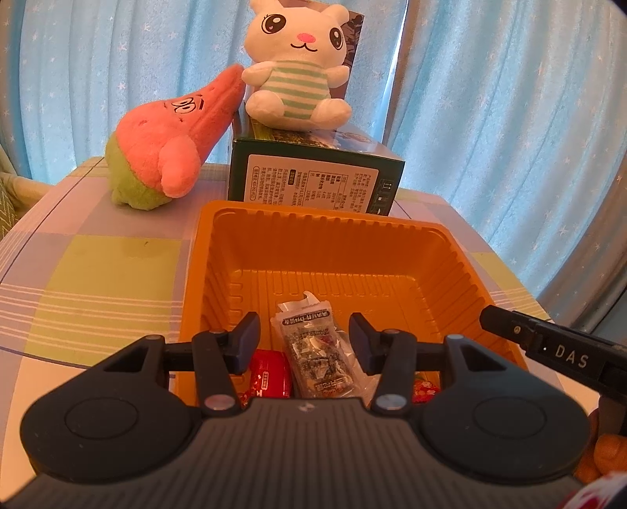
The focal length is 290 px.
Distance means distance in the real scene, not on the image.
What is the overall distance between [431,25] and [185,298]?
634 millimetres

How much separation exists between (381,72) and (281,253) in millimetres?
431

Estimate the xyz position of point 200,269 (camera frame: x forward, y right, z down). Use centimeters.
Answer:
(20.3, -7.7, 1.6)

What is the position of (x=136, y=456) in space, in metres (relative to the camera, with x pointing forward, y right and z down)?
(0.037, -0.032, 0.039)

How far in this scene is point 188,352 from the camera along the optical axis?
0.09 m

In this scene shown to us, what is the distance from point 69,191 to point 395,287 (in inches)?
19.91

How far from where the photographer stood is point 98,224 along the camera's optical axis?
1.027 ft

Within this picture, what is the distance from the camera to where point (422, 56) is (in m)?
0.47

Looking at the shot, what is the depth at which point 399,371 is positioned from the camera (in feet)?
0.23

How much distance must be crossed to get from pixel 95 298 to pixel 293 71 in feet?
1.02

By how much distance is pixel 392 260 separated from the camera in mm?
329

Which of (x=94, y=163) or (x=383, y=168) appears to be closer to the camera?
(x=383, y=168)

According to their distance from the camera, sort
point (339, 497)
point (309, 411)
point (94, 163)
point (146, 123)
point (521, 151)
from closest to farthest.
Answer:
point (339, 497) → point (309, 411) → point (146, 123) → point (94, 163) → point (521, 151)

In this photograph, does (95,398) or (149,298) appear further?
(149,298)

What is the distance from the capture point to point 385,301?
12.16 inches

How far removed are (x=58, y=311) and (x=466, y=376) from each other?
313mm

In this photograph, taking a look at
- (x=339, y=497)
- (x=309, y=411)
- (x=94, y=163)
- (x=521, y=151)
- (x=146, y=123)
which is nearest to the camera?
(x=339, y=497)

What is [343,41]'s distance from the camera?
0.942 feet

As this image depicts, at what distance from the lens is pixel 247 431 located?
1.95 inches

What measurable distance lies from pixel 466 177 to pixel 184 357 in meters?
0.77

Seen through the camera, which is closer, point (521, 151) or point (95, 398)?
point (95, 398)

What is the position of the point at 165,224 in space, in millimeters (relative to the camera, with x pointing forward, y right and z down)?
(344, -179, -31)

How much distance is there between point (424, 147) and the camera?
0.65 meters
